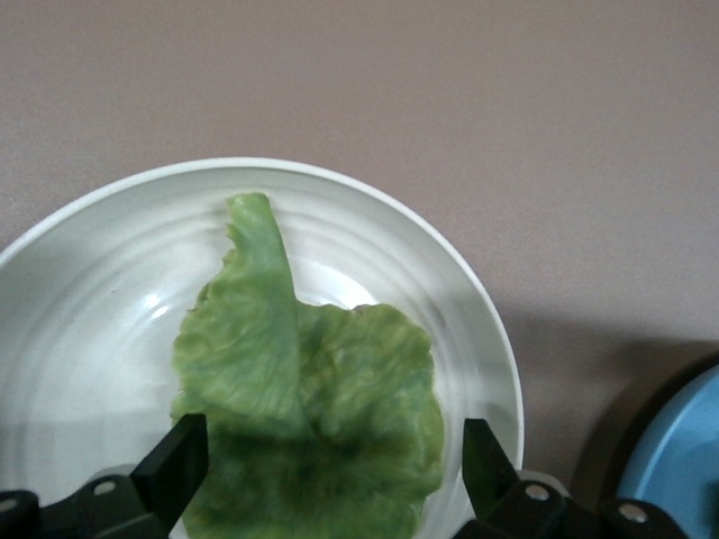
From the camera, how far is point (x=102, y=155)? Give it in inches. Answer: About 6.1in
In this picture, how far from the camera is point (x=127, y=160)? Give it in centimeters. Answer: About 15.8cm
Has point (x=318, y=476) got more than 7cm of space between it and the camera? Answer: Yes
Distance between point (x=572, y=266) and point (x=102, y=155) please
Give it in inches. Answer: About 7.9in
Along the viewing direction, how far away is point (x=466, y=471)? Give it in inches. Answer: About 5.7in
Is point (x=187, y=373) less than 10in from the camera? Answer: Yes
